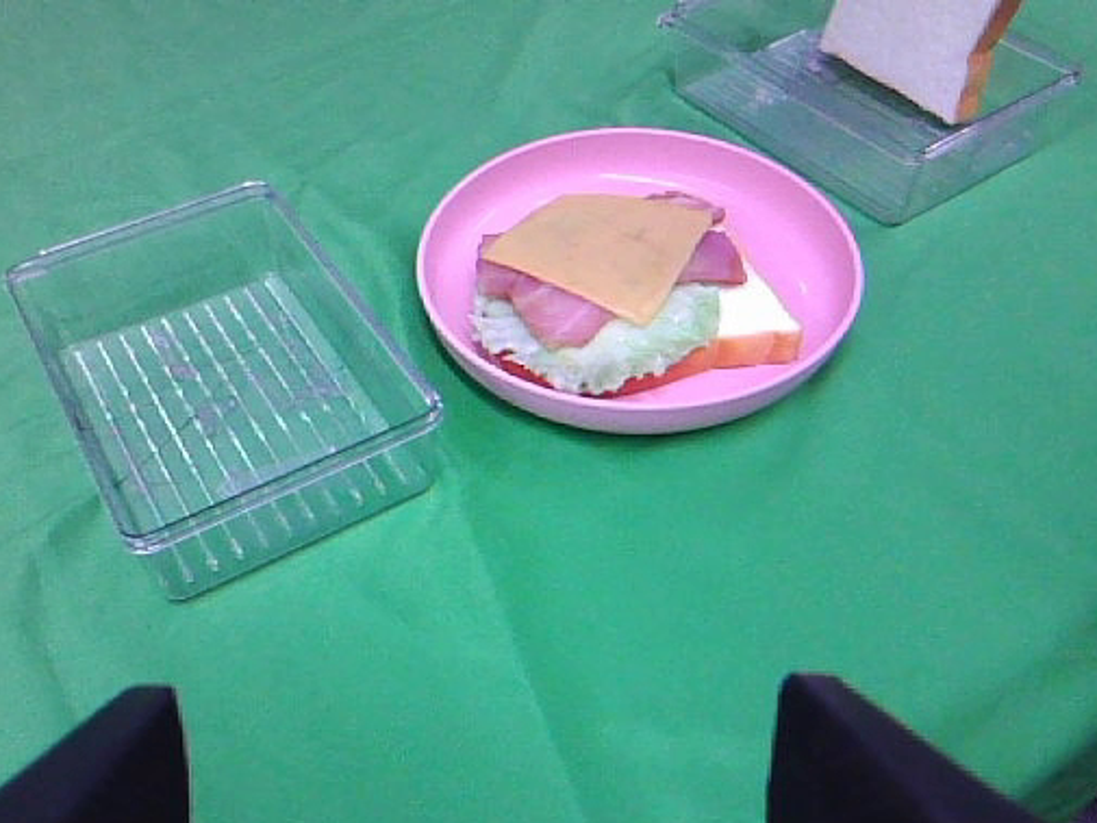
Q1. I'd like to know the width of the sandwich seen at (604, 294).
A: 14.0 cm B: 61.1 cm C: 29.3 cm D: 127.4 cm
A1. A

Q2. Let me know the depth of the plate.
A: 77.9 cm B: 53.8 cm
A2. B

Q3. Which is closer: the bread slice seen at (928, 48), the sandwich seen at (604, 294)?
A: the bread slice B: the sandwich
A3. B

